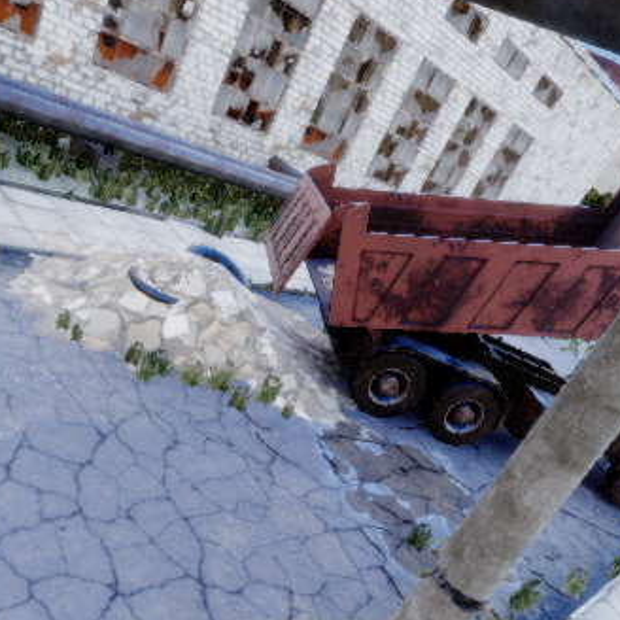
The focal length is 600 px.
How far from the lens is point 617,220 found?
1267cm

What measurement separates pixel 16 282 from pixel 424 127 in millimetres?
25825

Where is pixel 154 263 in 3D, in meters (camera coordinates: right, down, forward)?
(-2.54, -0.67, 9.95)

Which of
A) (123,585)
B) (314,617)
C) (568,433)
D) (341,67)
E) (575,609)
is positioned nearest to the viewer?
(568,433)

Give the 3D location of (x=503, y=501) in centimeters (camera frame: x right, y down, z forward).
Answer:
(137, 138, 419)

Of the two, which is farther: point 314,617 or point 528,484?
point 314,617

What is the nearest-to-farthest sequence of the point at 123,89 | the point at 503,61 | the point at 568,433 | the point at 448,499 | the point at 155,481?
the point at 568,433
the point at 155,481
the point at 448,499
the point at 123,89
the point at 503,61

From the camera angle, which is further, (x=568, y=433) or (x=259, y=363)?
(x=259, y=363)

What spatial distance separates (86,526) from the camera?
5356 mm

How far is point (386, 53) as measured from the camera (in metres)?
27.6

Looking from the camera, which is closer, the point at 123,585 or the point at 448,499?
the point at 123,585

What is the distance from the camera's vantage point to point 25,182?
13.0 meters

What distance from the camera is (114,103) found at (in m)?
19.9

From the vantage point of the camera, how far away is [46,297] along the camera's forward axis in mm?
8848

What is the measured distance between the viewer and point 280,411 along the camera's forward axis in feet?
29.5

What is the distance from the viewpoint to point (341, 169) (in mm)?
27875

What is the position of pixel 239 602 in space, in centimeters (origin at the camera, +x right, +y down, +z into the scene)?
(-68, 280, 538)

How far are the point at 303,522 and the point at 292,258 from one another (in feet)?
13.8

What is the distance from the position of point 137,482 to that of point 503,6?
5.32m

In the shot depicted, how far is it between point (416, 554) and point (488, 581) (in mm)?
3243

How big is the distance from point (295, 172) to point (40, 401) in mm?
18572

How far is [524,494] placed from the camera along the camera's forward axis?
4073mm

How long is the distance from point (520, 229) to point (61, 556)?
10583 mm
